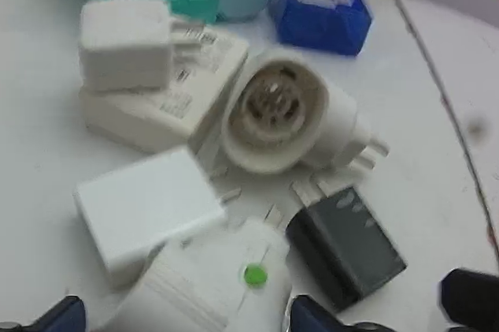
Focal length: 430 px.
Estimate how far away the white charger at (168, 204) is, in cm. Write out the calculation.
True size ≈ 5.0 cm
Edge pixels: (93, 238), (212, 186)
Apparent size = √((212 − 93)² + (238 − 186)²) = 130 px
Depth = focal length × true size ÷ apparent size = 430 × 5.0 ÷ 130 = 16.5 cm
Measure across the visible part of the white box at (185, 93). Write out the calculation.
True size ≈ 7.5 cm
Edge pixels: (108, 136), (241, 63)
Apparent size = √((241 − 108)² + (136 − 63)²) = 152 px
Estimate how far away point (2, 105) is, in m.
0.21
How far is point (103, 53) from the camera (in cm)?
17.0
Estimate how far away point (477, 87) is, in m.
0.27
